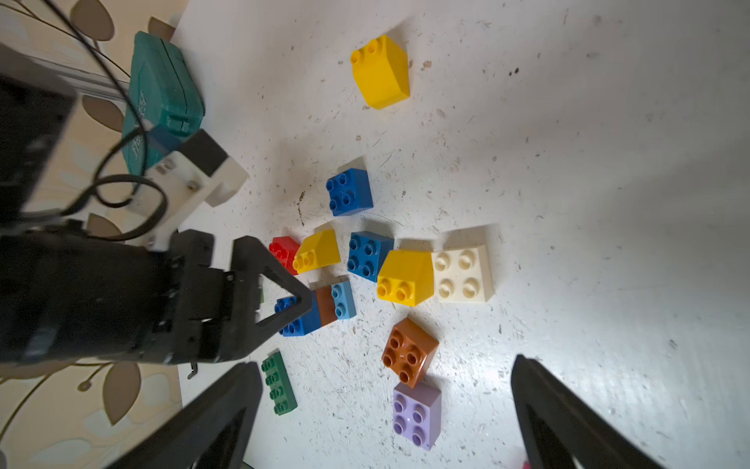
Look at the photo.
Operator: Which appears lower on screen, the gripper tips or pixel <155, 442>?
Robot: pixel <155, 442>
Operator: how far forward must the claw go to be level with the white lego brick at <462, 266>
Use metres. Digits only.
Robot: 0.074
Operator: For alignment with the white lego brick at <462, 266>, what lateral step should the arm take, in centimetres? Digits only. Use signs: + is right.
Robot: 4.9
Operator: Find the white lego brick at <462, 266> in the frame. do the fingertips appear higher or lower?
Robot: lower
